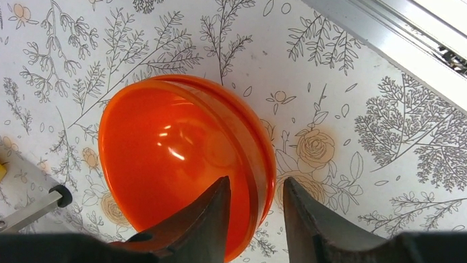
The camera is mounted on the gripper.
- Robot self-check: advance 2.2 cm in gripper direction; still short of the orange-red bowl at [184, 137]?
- Yep
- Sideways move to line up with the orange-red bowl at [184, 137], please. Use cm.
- Just about 4.7 cm left.
